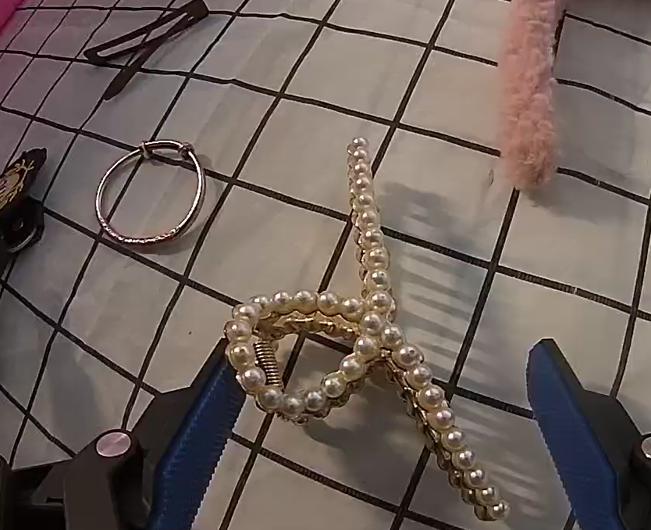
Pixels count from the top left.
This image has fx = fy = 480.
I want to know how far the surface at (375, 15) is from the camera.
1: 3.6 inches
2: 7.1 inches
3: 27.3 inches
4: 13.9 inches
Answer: 2
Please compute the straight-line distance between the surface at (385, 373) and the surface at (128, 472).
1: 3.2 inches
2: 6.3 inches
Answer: 1
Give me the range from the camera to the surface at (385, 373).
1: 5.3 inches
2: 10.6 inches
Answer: 1
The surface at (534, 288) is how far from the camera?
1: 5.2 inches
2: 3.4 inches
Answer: 1
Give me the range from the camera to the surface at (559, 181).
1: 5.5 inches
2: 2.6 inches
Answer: 1
